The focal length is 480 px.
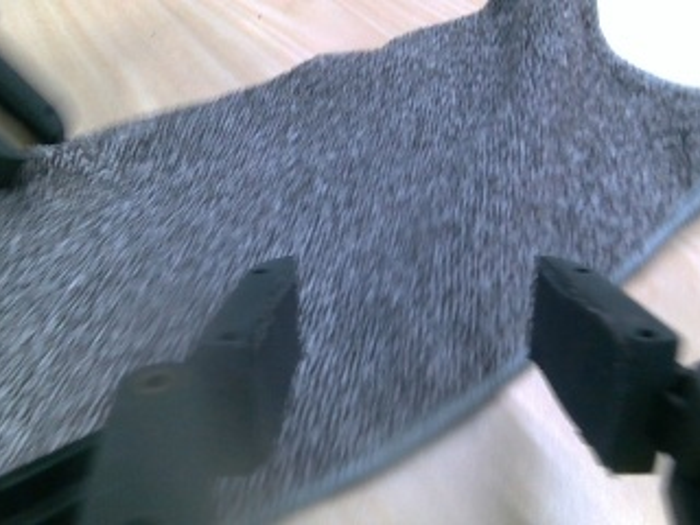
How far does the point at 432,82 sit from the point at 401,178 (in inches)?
1.95

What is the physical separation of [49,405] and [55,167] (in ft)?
0.330

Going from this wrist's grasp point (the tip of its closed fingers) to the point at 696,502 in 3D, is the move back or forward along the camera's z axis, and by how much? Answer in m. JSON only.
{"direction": "back", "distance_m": 0.053}

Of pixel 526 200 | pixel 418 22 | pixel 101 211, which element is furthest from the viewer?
pixel 418 22

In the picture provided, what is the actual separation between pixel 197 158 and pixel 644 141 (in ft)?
0.541

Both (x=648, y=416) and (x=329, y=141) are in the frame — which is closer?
(x=648, y=416)

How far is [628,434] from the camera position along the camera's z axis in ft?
0.226

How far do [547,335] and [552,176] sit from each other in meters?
0.084

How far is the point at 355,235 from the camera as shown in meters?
0.153

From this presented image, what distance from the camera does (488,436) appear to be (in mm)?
119

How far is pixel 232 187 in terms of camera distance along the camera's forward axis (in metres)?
0.174

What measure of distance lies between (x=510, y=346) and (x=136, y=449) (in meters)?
0.093

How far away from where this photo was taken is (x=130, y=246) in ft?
0.538

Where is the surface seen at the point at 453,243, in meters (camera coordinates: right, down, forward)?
(0.031, -0.006, 0.141)

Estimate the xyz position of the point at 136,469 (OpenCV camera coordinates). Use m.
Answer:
(-0.023, 0.023, 0.053)

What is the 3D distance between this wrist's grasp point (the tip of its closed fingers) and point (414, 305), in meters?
0.016

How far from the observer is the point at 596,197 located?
0.149 m

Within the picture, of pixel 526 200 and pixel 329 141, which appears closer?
pixel 526 200

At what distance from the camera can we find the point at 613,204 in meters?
0.148

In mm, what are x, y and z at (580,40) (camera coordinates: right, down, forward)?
(96, -93, 192)

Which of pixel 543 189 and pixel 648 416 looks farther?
pixel 543 189

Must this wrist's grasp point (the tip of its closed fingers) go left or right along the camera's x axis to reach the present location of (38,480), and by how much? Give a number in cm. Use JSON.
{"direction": "left", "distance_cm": 5.5}

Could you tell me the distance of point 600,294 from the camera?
7.9cm

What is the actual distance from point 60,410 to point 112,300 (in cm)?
3.8

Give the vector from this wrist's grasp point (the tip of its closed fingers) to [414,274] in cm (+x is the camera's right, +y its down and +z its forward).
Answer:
(0.4, -0.5, 2.4)

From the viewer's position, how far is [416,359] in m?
0.129

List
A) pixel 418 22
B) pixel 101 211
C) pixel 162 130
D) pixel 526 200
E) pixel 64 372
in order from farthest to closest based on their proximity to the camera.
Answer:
pixel 418 22, pixel 162 130, pixel 101 211, pixel 526 200, pixel 64 372
